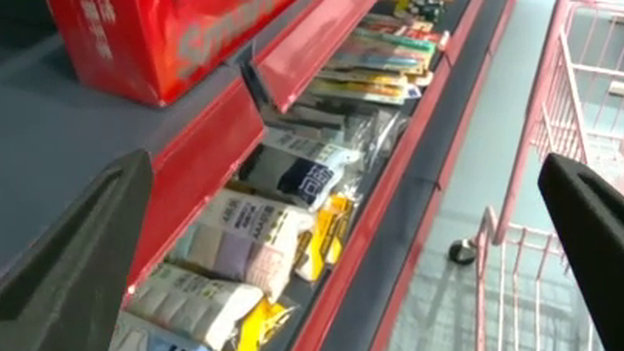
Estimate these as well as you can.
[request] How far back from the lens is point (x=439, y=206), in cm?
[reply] 142.8 cm.
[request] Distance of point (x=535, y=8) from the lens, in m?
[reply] 2.350 m.
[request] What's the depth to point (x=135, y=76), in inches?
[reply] 10.8 in.
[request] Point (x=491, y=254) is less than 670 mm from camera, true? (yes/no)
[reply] No.
